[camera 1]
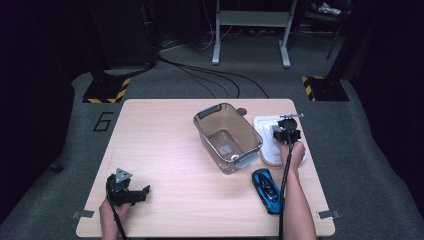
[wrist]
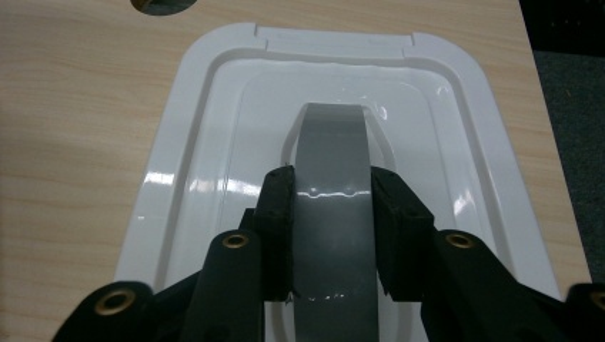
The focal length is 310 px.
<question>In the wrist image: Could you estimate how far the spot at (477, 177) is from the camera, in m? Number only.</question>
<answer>0.159</answer>
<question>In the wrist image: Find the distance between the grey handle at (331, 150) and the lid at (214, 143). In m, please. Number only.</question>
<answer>0.086</answer>
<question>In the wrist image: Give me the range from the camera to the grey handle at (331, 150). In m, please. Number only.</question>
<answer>0.104</answer>
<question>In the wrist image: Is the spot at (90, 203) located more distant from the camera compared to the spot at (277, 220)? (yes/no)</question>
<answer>yes</answer>
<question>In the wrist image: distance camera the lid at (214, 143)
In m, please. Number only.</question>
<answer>0.168</answer>
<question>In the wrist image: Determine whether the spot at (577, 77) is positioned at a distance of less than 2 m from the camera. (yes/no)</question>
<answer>yes</answer>
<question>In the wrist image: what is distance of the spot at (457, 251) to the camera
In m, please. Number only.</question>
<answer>0.066</answer>
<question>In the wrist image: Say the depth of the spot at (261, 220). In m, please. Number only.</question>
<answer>0.075</answer>
